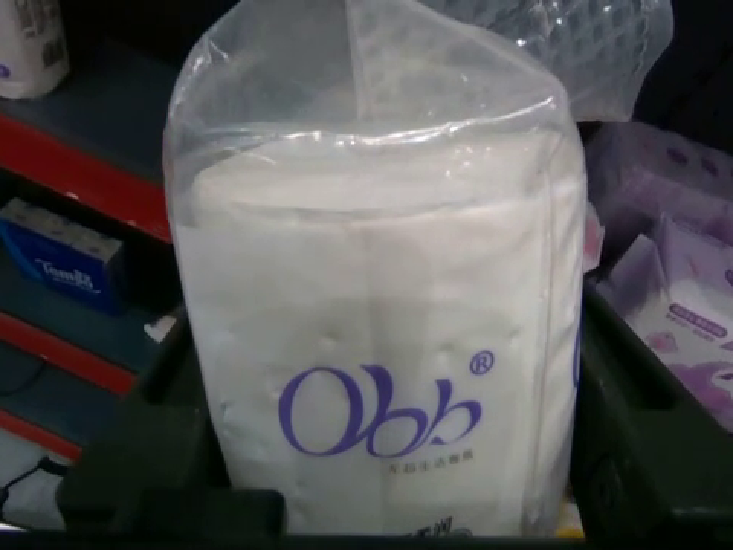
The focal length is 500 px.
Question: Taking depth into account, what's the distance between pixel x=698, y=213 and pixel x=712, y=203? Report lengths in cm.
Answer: 1.2 centimetres

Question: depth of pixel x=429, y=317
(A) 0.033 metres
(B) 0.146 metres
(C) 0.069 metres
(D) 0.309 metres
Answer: C

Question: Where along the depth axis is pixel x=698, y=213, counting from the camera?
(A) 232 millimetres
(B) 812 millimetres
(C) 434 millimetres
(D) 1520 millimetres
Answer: C

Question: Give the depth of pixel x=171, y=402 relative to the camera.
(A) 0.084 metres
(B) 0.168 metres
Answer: A

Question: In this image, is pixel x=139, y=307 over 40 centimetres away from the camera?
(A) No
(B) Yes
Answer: B

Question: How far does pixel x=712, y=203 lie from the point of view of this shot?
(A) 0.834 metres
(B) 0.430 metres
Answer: B

